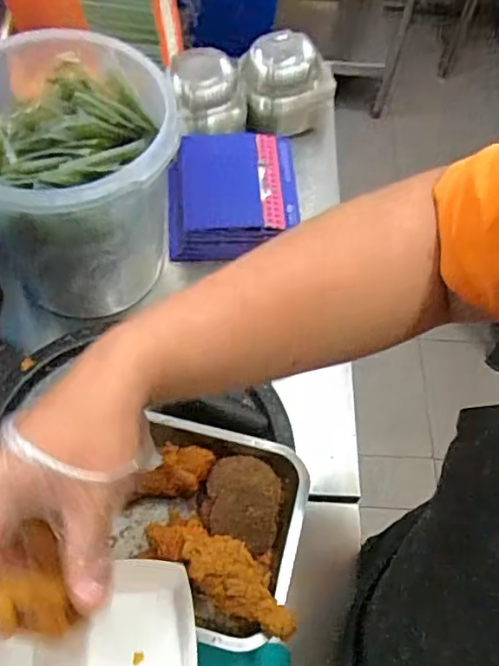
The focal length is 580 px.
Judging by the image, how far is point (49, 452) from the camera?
0.309m

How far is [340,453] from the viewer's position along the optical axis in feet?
2.312

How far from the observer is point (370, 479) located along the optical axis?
1.552 m

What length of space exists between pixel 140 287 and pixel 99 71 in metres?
0.246

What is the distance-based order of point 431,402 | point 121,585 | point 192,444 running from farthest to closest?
1. point 431,402
2. point 192,444
3. point 121,585

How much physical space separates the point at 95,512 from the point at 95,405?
6.1 cm

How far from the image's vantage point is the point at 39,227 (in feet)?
2.140

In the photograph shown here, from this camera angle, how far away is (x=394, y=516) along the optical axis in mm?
1497

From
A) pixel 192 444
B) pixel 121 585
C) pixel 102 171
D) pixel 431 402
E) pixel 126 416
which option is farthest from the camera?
pixel 431 402

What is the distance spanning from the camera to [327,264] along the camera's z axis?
1.288 ft

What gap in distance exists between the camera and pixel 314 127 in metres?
1.019

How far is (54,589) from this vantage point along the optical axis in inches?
12.33

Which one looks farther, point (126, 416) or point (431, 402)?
point (431, 402)

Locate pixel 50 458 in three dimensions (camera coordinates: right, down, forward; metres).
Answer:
(-0.110, 0.071, 0.306)

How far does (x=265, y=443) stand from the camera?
60.2cm

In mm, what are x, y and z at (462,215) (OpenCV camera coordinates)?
(125, -62, 377)

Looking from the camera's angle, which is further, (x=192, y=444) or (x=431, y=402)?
(x=431, y=402)

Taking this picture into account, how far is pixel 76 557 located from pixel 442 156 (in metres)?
2.625

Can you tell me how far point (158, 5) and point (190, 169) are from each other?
249 mm

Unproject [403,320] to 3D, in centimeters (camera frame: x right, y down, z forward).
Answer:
(10.7, -0.1, 42.8)

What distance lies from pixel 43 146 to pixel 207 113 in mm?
279

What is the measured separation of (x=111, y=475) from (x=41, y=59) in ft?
1.959
